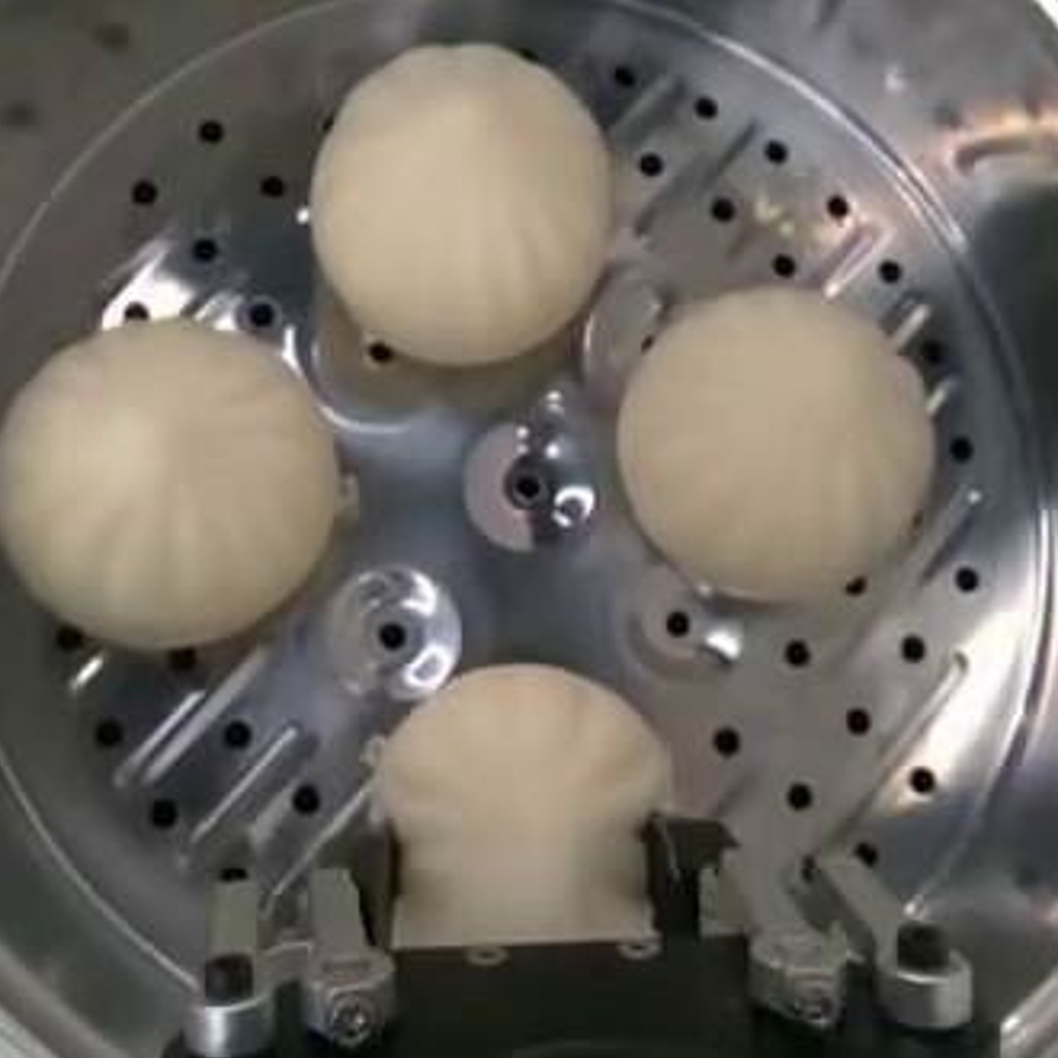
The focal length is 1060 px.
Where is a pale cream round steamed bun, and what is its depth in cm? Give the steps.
Location: (165, 472)
Endpoints: (11, 560), (315, 408)
Span in the image = sqrt((315 - 11)^2 + (560 - 408)^2) = 340 px
Actual span: about 7.4 cm
Distance = focal length * actual span / span in the image = 1060 * 7.4 / 340 = 23.1 cm
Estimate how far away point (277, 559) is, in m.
0.234
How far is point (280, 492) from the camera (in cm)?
23.1
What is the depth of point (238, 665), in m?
0.253
